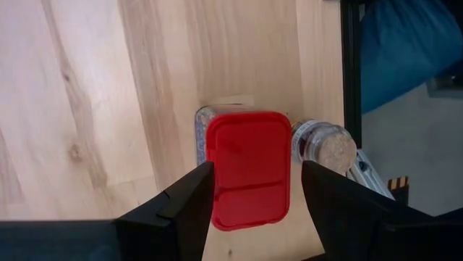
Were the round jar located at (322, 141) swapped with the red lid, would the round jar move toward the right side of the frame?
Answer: no
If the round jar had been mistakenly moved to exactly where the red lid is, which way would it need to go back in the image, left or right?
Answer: right
